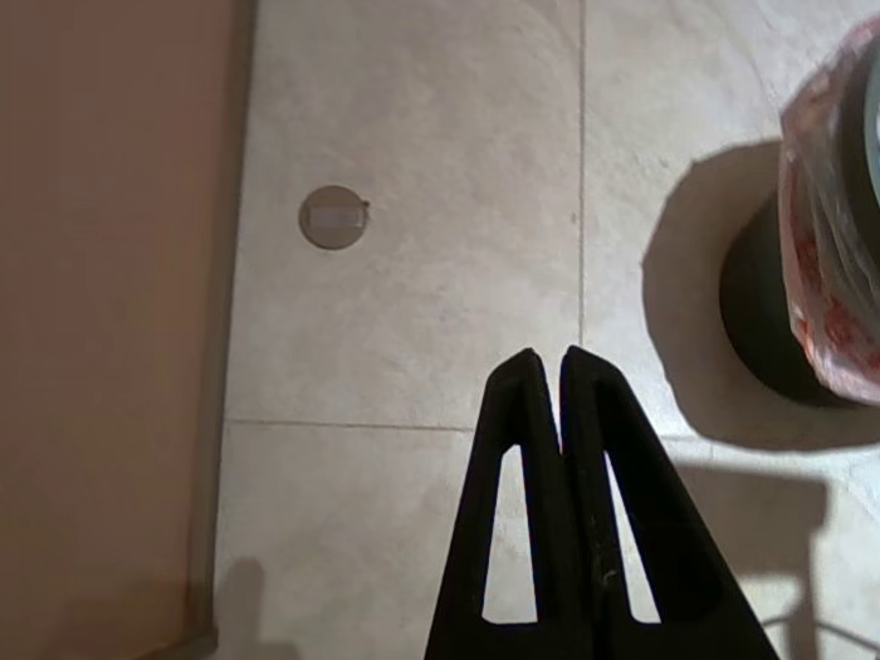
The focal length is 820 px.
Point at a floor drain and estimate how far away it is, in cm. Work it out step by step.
Location: (333, 215)
Opposite edges: (299, 217), (367, 217)
Span in the image = 367 - 299 = 68 px
Actual span ≈ 6.0 cm
Depth = focal length * actual span / span in the image = 820 * 6.0 / 68 = 72.4 cm
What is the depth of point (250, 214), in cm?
72.5
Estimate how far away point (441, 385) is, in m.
0.71
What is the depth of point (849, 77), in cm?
46.5
